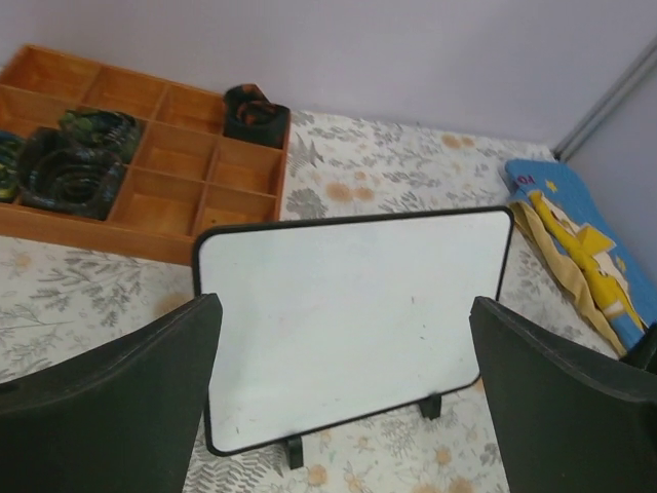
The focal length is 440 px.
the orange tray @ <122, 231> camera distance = 46.1 cm.
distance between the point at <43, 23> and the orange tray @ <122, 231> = 32.1 cm.
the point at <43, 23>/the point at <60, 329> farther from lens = The point at <43, 23>.
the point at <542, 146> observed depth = 90.3 cm.
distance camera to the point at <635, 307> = 65.5 cm.
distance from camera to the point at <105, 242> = 47.6 cm.
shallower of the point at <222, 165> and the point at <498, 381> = The point at <498, 381>.
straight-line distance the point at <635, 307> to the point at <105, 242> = 74.3 cm.
